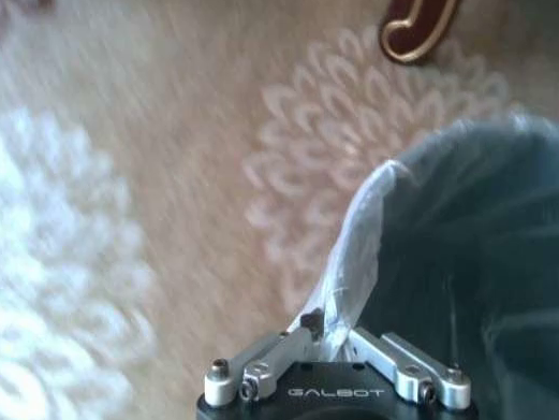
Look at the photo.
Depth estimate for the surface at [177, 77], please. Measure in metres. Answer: 0.539
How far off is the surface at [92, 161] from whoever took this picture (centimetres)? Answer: 49.2
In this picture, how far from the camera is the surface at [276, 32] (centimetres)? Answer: 57.2
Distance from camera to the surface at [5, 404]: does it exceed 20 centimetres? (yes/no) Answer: yes
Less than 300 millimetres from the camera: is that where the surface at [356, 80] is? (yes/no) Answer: no
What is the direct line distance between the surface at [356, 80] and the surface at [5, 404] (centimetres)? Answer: 53.6
